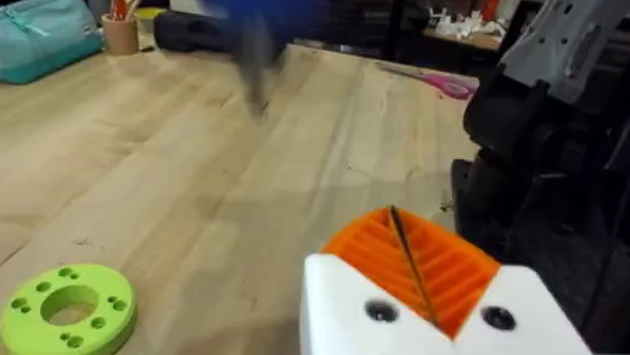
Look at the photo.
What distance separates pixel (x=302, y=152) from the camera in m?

0.578 m

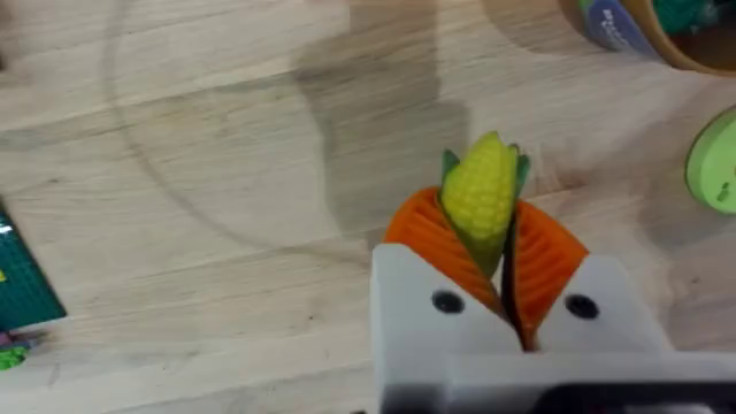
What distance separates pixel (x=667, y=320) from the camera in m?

0.379 m

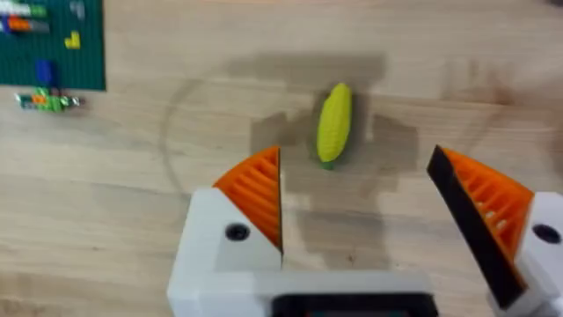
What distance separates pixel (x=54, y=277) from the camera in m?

0.409 m

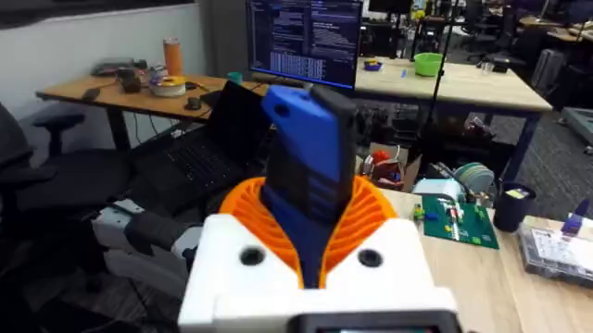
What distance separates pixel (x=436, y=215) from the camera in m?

0.826 m

